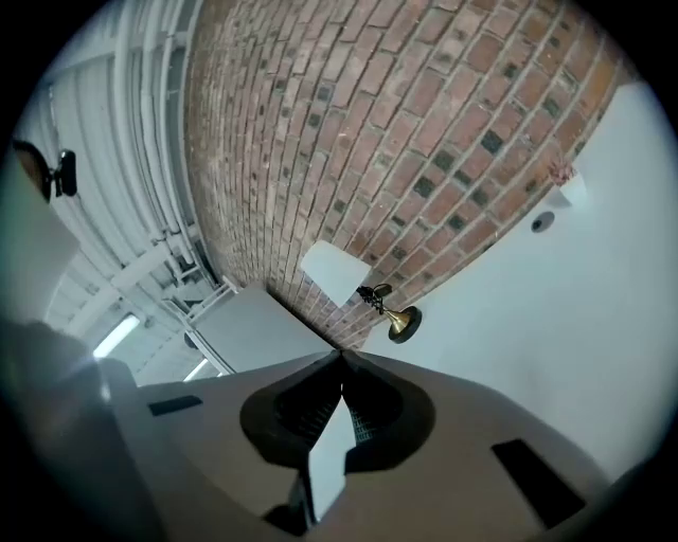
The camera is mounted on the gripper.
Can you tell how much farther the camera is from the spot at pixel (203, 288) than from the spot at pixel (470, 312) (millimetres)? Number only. 1592
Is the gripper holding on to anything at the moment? It doesn't appear to be holding anything.
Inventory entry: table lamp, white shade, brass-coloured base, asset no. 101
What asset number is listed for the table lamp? Asset no. 101
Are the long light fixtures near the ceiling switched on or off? The long light fixtures are switched on.
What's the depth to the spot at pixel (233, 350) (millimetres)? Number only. 751
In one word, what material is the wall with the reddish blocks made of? Brick
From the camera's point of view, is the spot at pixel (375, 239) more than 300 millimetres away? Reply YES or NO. YES
